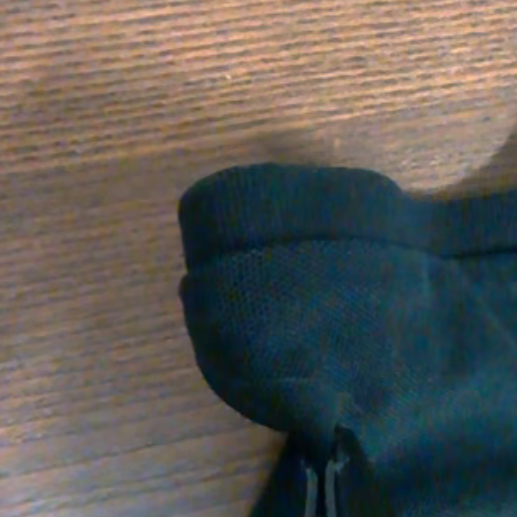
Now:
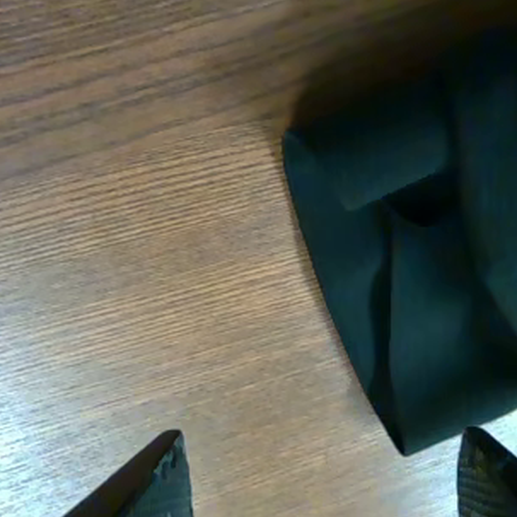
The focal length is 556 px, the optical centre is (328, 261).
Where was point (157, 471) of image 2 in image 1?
on the gripper
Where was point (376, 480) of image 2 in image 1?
out of view
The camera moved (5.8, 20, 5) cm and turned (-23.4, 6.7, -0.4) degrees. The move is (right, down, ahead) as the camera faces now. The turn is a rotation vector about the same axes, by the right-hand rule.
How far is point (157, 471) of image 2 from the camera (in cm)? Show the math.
In image 1: it moves with the camera, so can't triangulate
Depth by eye: about 7.8 cm
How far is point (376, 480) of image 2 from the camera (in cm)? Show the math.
In image 1: out of view, so can't triangulate
Depth by eye: about 28.7 cm
